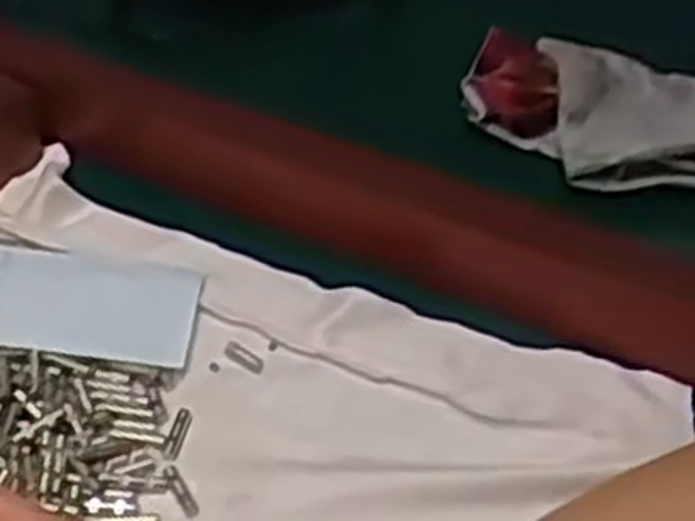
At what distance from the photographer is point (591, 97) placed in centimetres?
53.4

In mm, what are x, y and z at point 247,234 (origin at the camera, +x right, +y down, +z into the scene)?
(-41, -11, 487)

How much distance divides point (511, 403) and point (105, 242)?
172 millimetres

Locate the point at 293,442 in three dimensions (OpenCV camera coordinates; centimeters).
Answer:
(-1.9, 6.3, 42.0)

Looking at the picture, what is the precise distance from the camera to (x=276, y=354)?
0.45m

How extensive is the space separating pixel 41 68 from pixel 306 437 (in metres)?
0.20

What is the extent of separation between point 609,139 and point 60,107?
23.2cm

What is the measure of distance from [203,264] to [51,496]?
0.12 meters

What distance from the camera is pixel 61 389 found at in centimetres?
42.4

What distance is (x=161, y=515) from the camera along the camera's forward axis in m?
0.40

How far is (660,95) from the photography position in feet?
1.79

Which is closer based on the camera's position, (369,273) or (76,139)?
(369,273)

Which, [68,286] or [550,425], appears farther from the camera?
[68,286]

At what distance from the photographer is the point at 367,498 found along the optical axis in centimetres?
40.0

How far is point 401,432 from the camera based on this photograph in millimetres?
422

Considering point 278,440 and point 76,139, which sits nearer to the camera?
point 278,440

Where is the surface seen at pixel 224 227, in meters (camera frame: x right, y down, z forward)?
(-0.050, -0.013, 0.490)

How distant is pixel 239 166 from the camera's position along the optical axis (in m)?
0.48

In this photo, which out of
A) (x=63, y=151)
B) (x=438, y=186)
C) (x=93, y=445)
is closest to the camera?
(x=93, y=445)

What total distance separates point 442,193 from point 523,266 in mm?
41

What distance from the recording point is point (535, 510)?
396mm

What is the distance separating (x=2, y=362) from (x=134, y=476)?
6.6 centimetres

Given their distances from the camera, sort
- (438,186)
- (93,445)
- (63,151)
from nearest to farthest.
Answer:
(93,445), (438,186), (63,151)
